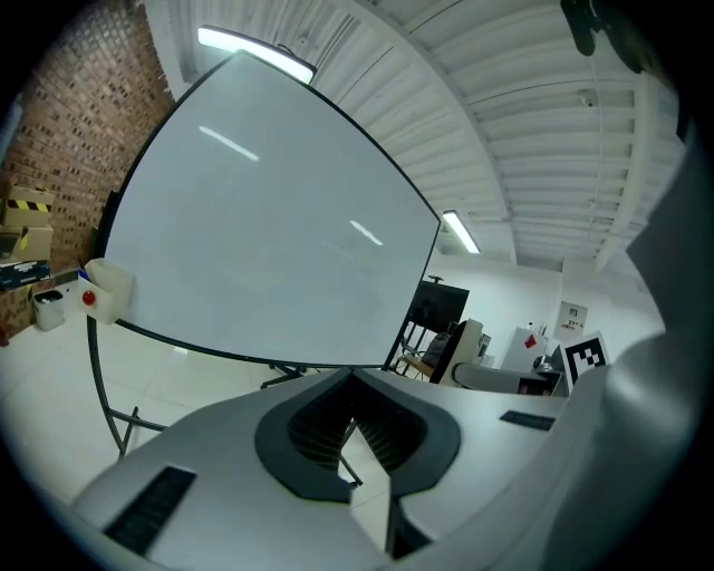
1. quick q: the surface at x=341, y=177 farther from cam than the surface at x=223, y=394? Yes or no?
No
2. Is the surface at x=245, y=330 set back farther from the camera than the surface at x=443, y=187? Yes or no?
No
3. What's the camera's distance to the surface at x=418, y=154? No need to be exact.
173 cm
4. Say which is nearer to the lens: the surface at x=287, y=152 or the surface at x=452, y=223.
The surface at x=287, y=152
